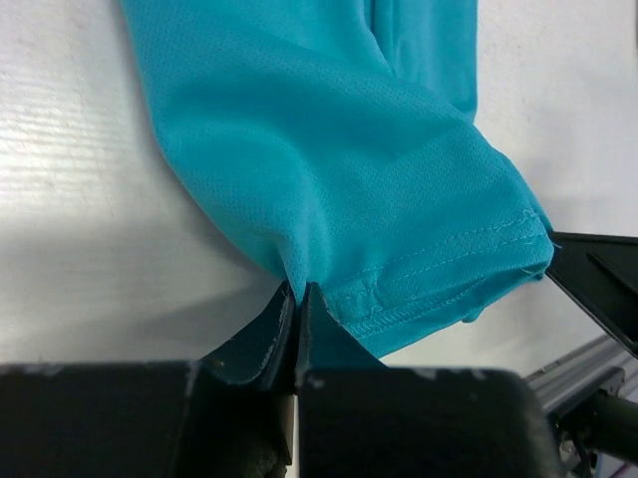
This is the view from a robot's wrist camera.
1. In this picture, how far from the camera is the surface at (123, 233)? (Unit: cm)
14.1 cm
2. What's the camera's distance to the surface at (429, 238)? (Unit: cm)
16.2 cm
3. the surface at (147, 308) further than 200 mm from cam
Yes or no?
No
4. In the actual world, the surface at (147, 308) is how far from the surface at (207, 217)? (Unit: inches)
1.7 in
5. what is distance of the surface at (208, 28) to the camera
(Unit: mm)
137 mm
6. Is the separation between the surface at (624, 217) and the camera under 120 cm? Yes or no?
Yes
